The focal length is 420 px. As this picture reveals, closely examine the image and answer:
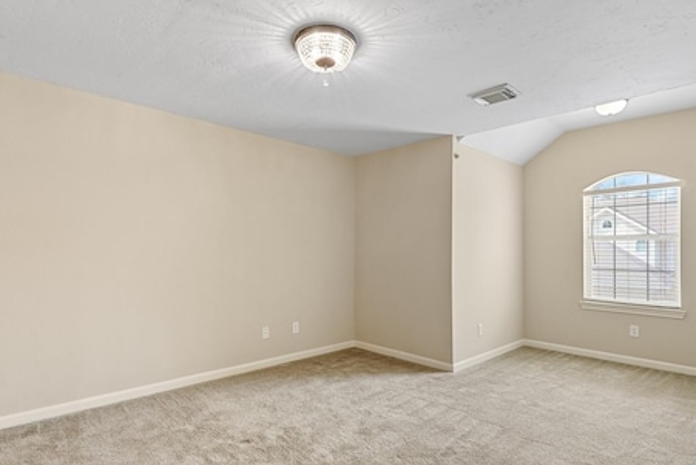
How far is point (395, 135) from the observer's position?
4364mm

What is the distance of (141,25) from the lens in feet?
7.40

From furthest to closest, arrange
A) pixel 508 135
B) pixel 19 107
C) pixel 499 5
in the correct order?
pixel 508 135 → pixel 19 107 → pixel 499 5

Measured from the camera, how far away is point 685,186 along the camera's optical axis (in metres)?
4.34

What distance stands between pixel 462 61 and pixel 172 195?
2532mm

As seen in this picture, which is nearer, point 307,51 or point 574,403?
point 307,51

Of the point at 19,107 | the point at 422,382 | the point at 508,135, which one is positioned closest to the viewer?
the point at 19,107

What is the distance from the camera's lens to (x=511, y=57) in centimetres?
266

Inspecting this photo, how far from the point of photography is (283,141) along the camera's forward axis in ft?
14.9

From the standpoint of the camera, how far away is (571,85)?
3089mm

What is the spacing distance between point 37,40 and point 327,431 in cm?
295

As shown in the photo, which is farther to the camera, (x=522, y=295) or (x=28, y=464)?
(x=522, y=295)

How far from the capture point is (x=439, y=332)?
4.33m

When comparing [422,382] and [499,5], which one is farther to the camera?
[422,382]

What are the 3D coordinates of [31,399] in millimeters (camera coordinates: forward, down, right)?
(2833, 1165, -2208)

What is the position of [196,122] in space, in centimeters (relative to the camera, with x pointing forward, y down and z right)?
(383, -98, -137)

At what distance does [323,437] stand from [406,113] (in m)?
2.64

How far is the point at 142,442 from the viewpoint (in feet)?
8.42

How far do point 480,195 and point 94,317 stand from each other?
3.89 metres

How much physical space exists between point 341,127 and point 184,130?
1430 mm

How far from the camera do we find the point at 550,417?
3.08 metres

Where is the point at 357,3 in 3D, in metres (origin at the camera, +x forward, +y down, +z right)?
(2.08, -1.09, 0.04)

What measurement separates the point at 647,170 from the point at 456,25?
3.45 m
